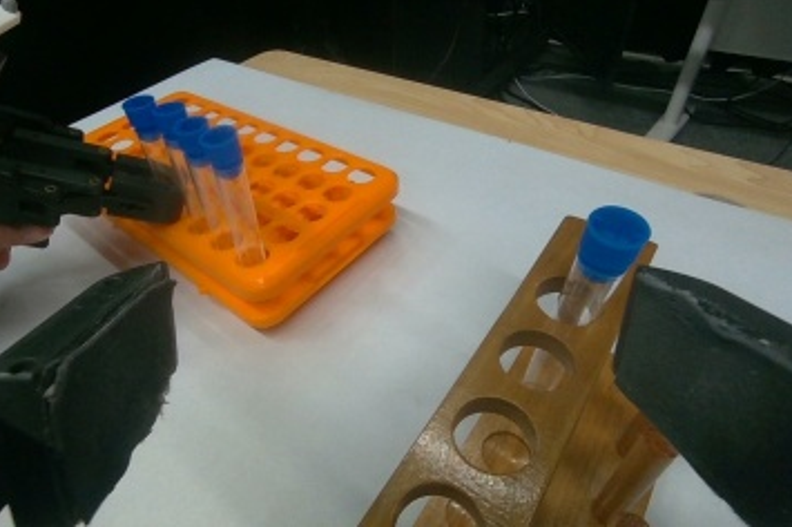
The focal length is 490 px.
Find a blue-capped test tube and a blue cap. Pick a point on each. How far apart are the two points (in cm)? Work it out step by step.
Blue-capped test tube: pixel (219, 141), depth ≈ 20.3 cm
Blue cap: pixel (616, 235), depth ≈ 13.2 cm
Gap across the image ≈ 13.4 cm
Depth gap = 20.3 − 13.2 = 7.1 cm
Distance = √(gap across the image² + depth gap²) = √(13.4² + 7.1²) = 15.2 cm
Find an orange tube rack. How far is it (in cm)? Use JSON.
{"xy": [324, 193], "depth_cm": 29.1}
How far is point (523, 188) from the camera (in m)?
0.352
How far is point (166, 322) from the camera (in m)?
0.082
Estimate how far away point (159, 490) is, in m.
0.218
